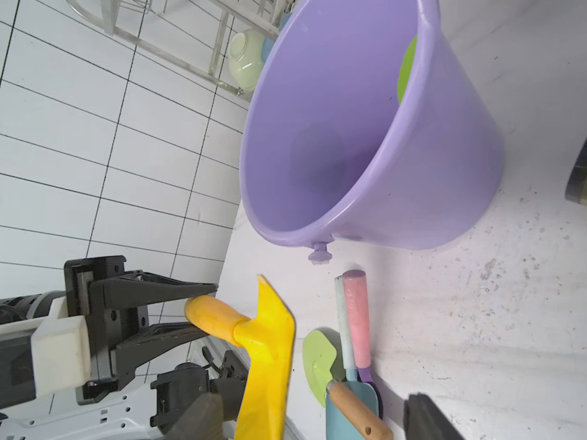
Which side of the yellow shovel needs a block so the handle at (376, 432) can't slide sideways into it, left or right, from the camera's view?
=> Right
Seen from the camera, does reaching the handle from its right put the hand between the yellow shovel and the handle?
=> No
